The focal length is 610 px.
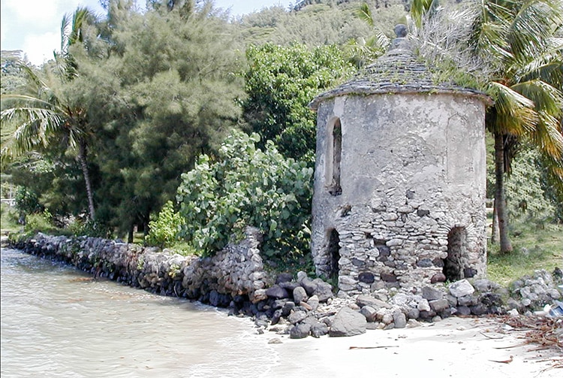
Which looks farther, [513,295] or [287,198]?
[287,198]

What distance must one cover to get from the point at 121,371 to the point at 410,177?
266 inches

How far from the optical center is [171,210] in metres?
19.4

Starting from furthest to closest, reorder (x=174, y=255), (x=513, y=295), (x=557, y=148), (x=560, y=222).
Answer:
(x=560, y=222) > (x=174, y=255) > (x=557, y=148) > (x=513, y=295)

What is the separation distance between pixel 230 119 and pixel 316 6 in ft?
179

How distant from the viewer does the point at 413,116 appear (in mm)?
12695

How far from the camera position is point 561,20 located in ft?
48.1

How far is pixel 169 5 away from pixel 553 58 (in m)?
14.3

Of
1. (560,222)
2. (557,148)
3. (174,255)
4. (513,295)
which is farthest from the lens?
(560,222)

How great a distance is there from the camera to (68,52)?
24672 millimetres

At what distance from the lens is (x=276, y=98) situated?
21.4 meters

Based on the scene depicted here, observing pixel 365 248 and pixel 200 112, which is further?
pixel 200 112

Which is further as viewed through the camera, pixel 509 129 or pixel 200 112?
pixel 200 112

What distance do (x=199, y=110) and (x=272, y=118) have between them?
9.28 ft

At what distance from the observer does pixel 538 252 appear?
51.1ft

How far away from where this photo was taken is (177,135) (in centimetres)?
2031

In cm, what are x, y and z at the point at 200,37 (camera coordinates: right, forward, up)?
(-289, 2161, 536)

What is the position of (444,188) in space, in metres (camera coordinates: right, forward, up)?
(3.40, 12.67, 0.02)

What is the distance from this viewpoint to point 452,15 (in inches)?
592

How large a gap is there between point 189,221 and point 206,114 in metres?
5.50

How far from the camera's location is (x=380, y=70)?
531 inches

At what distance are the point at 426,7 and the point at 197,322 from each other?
12961 millimetres

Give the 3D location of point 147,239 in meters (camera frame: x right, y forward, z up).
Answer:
(-4.42, 20.08, -1.66)
